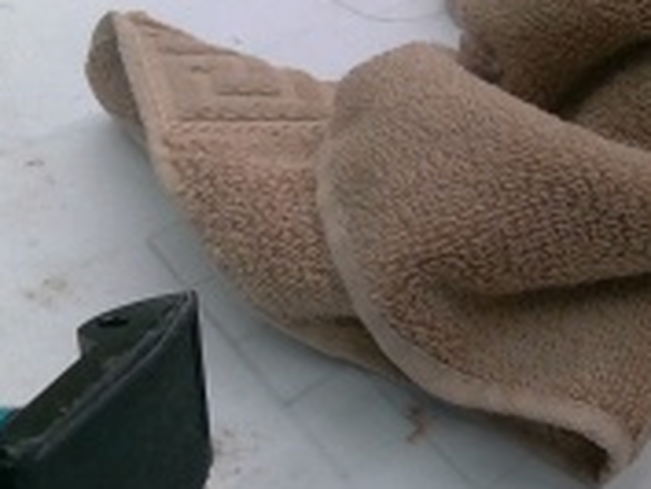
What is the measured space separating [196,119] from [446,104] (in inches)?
2.94

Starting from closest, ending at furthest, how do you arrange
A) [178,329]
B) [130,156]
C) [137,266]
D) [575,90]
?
[178,329] → [575,90] → [137,266] → [130,156]

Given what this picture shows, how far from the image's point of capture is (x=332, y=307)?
7.08 inches

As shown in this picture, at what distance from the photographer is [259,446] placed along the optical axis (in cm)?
18.6

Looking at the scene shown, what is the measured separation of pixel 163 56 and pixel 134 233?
0.050 meters

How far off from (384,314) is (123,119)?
0.125 meters

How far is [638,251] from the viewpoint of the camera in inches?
6.08

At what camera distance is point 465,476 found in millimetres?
174

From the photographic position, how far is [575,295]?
16.7 centimetres

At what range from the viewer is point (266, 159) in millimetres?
202

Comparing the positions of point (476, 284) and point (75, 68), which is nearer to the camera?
point (476, 284)

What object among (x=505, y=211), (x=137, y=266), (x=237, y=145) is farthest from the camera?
(x=137, y=266)

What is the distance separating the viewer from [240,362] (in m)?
0.204

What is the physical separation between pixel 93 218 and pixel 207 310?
0.052m

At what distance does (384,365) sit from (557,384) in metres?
0.045

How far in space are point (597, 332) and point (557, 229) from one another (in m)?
0.027

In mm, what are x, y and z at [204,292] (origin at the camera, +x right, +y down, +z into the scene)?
(-32, 13, 221)

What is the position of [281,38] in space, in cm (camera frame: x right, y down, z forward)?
(-1.5, -7.5, 30.2)

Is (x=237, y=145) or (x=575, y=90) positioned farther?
(x=237, y=145)

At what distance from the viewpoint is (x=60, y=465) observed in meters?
0.071

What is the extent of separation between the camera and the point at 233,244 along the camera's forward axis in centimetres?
18.5

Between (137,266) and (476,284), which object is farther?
(137,266)

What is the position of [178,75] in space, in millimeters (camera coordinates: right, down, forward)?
(-38, -45, 225)
